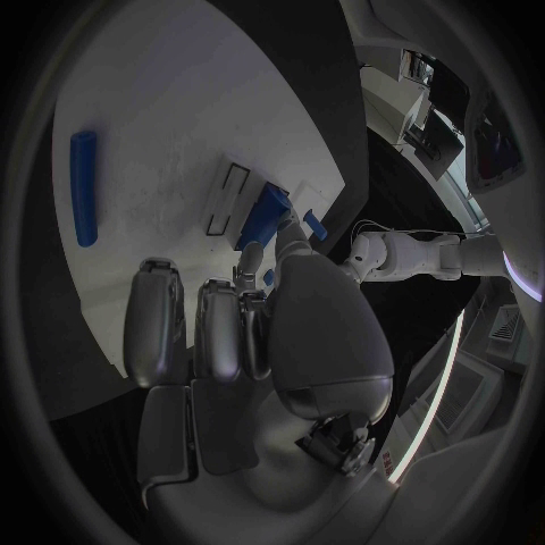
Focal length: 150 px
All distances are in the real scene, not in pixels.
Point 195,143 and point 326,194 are 244 millimetres apart.
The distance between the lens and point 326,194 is 262 millimetres.
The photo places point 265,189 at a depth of 127 millimetres.
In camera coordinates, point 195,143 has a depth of 81 millimetres.
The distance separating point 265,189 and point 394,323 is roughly 1314 millimetres.
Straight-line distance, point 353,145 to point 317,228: 147 millimetres.
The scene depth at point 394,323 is 920 millimetres.
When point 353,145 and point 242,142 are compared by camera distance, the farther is point 353,145.
